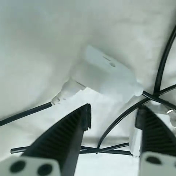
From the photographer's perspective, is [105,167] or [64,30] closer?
[64,30]

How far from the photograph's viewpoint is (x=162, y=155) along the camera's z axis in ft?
0.249

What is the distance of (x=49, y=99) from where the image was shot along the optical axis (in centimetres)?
16.4

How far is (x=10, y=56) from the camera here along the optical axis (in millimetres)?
146

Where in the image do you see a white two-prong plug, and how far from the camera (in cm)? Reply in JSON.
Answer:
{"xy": [106, 75], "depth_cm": 13.4}

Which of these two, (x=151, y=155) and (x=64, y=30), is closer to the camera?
(x=151, y=155)

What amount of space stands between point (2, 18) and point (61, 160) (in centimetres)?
11.3

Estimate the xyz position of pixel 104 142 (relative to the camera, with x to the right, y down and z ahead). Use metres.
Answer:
(0.019, 0.061, 0.185)

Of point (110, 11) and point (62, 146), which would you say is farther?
point (110, 11)

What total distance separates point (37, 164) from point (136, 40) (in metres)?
0.108

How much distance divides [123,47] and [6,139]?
6.45 inches

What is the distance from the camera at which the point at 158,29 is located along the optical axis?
0.124 meters

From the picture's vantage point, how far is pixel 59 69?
0.484ft

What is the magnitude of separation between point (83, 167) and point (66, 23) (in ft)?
0.557

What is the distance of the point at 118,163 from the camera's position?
0.201 metres

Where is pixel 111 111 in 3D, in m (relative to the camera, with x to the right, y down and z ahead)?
(0.024, 0.023, 0.164)

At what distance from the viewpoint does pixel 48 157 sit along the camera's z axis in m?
0.082

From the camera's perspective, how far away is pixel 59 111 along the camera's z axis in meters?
0.170
